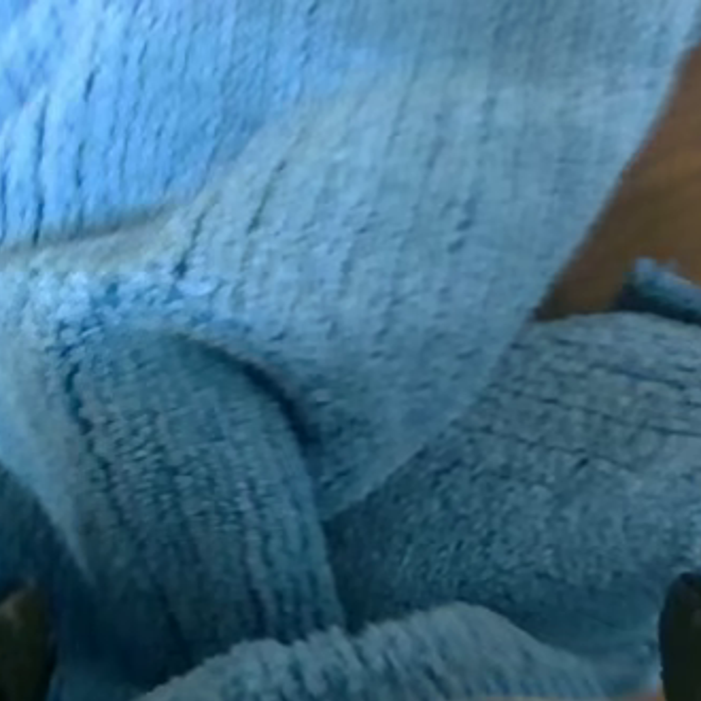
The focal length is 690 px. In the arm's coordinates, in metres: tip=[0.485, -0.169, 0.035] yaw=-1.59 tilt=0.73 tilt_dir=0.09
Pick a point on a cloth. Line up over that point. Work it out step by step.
Cloth: at (160, 374)
Spot straight below the gripper: (362, 620)
Error right in the picture: about -0.030 m
Error up in the picture: about 0.037 m
Picture right, in the arm's axes = (cos(yaw), sin(yaw)) = (cos(-1.59), sin(-1.59)) = (-0.019, -1.000)
Picture up, in the arm's axes = (-sin(yaw), cos(yaw)) = (1.000, -0.019)
Move = error right * picture right + error up * picture up = -0.030 * (-0.019, -1.000) + 0.037 * (1.000, -0.019) = (0.038, 0.029) m
Target = tip + move = (0.485, -0.169) + (0.038, 0.029) = (0.523, -0.140) m
Distance to move = sqrt(0.038^2 + 0.029^2) = 0.048 m
Already lined up (within 0.02 m)? 0.048 >= 0.02, so no
